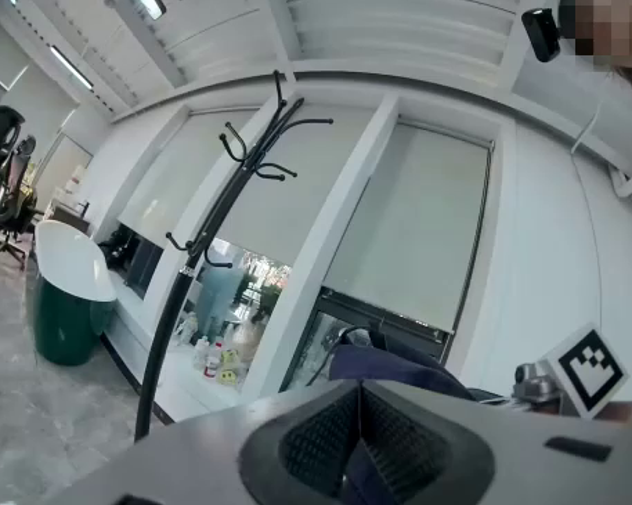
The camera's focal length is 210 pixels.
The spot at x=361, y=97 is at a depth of five feet.
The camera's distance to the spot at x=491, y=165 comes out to four feet.
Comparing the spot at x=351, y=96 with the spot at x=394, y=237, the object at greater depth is the spot at x=351, y=96.
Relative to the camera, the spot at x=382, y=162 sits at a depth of four feet.
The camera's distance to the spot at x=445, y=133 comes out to four feet.
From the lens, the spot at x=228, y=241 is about five feet away.
